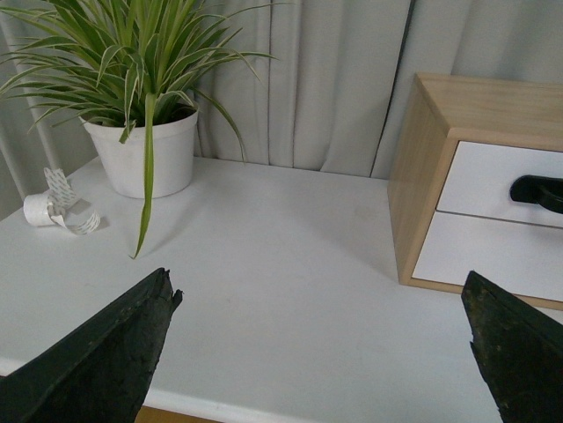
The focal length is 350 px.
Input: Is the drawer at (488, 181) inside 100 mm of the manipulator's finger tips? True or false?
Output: False.
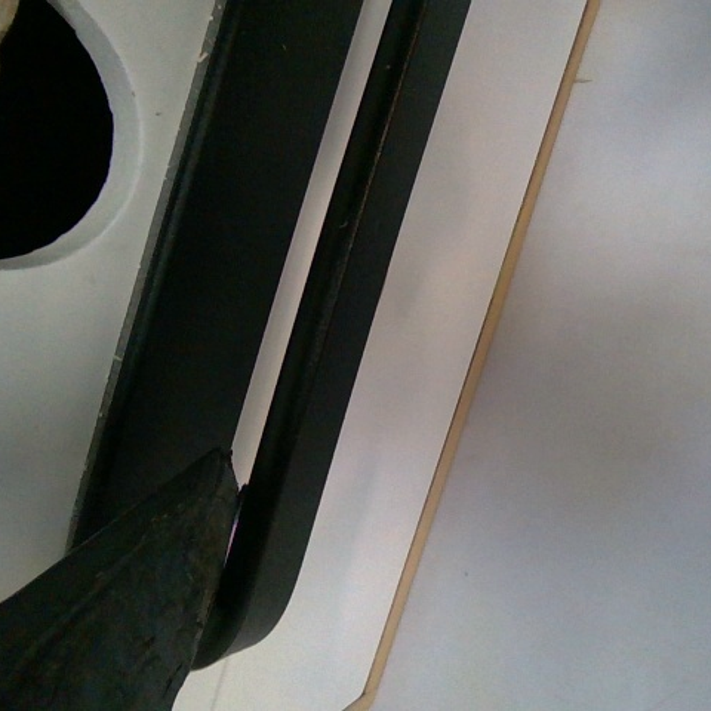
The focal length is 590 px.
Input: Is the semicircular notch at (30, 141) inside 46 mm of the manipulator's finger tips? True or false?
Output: False.
